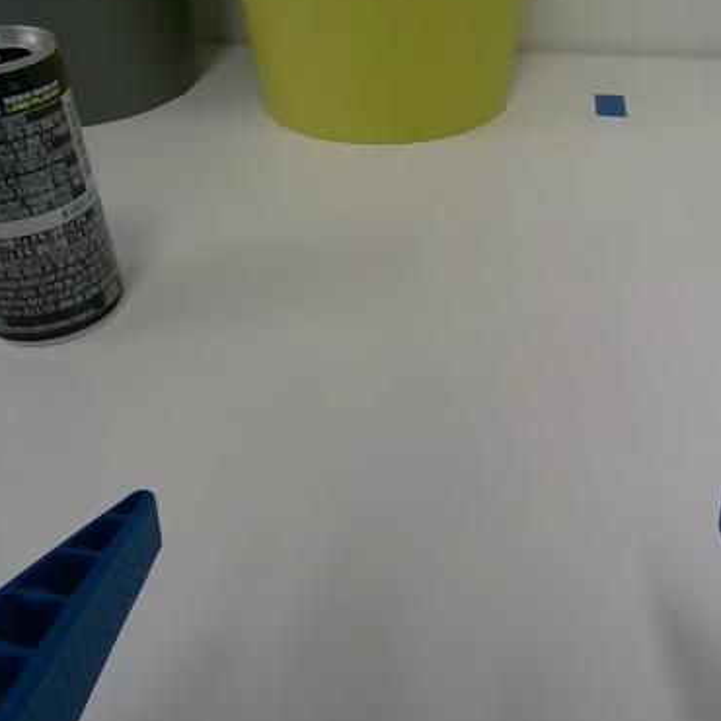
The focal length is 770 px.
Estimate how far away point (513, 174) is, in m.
0.403
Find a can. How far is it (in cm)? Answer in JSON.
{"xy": [43, 236], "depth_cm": 26.2}
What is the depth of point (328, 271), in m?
0.327
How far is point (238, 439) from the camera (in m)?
0.244
